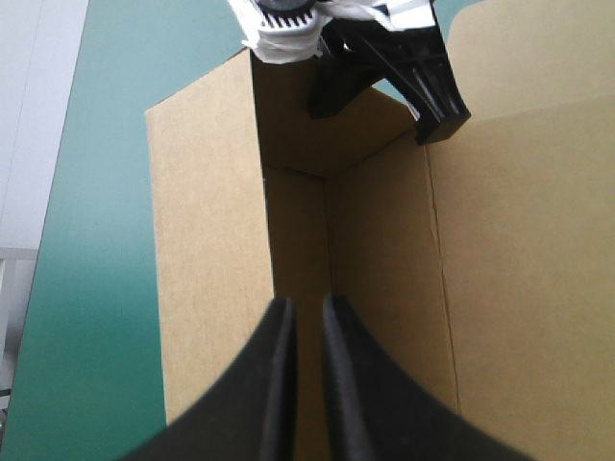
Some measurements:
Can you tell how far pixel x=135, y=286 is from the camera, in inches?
21.8
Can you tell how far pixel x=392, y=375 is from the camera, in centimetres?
8.1
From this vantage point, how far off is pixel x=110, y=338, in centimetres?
56.0
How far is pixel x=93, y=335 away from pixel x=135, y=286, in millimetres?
88
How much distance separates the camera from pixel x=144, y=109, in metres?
0.590
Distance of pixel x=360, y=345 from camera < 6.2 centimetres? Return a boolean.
false
